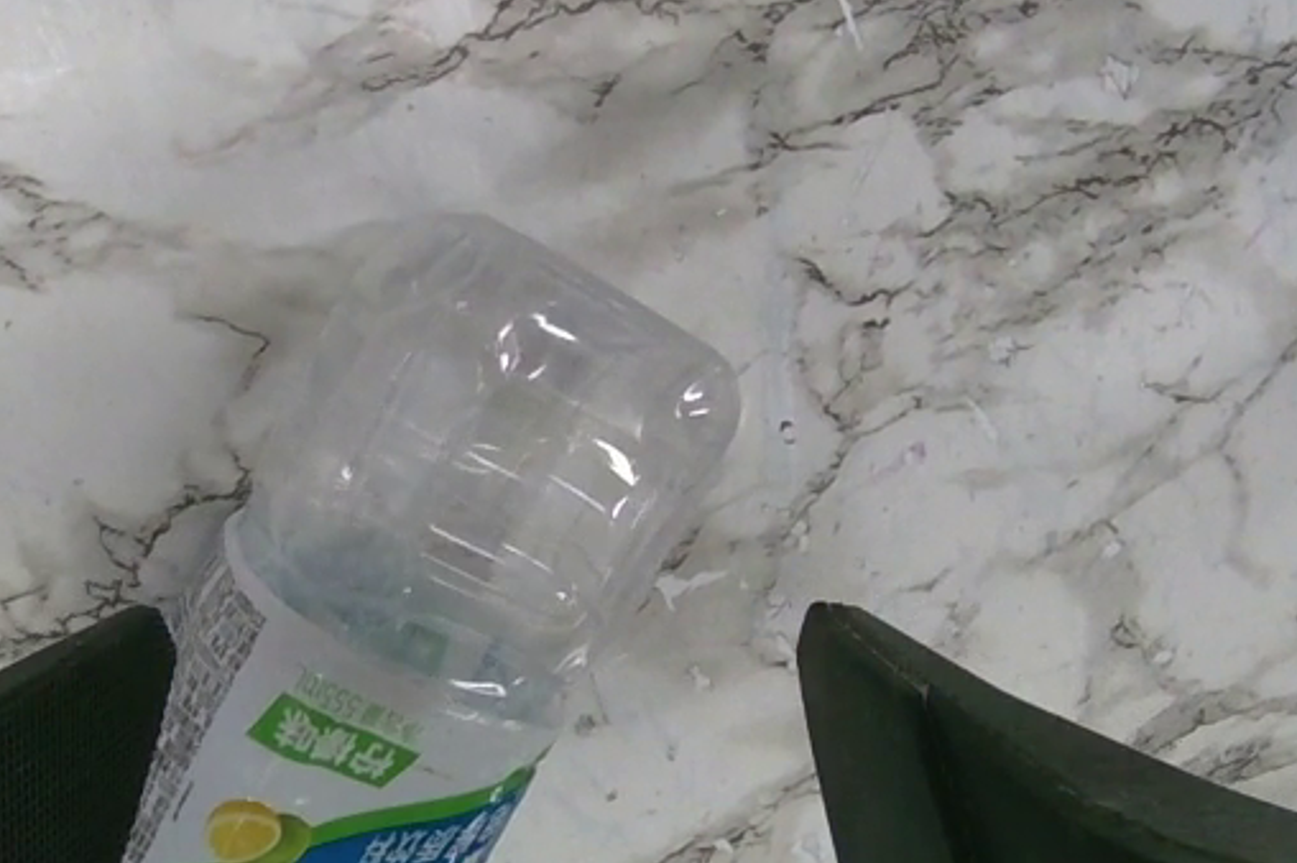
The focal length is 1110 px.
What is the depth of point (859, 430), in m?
0.26
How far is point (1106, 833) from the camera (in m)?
0.07
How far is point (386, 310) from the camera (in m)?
0.22
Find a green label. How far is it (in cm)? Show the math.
Pixel: (325, 744)
Opposite edges: (261, 715), (397, 775)
Size in pixels = sqrt((397 - 261)^2 + (775 - 715)^2) = 149 px
Physical size: about 2.3 cm
Distance = focal length * physical size / size in pixels = 1110 * 2.3 / 149 = 17.1 cm
